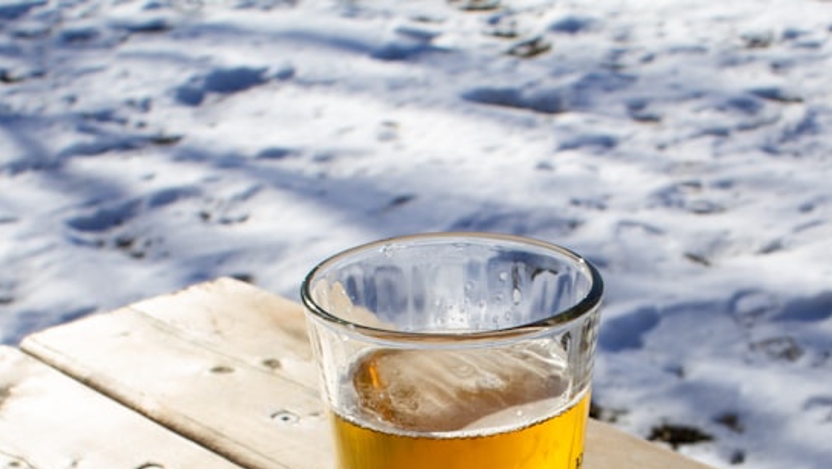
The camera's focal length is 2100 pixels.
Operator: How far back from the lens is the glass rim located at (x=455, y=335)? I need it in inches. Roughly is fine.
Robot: 23
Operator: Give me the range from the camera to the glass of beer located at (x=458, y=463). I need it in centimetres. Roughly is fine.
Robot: 59
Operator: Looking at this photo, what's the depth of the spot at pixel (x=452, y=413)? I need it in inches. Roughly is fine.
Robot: 24
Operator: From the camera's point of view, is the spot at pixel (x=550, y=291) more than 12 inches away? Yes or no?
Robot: yes
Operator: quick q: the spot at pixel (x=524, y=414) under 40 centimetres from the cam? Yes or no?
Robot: no
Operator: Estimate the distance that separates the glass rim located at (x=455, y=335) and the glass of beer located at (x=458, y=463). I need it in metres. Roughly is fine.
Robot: 0.04
